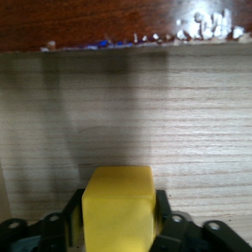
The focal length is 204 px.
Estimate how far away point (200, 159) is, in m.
0.175
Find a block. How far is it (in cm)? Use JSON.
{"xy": [118, 209], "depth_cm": 13.1}
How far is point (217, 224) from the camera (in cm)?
10.5
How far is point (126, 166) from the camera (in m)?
0.175
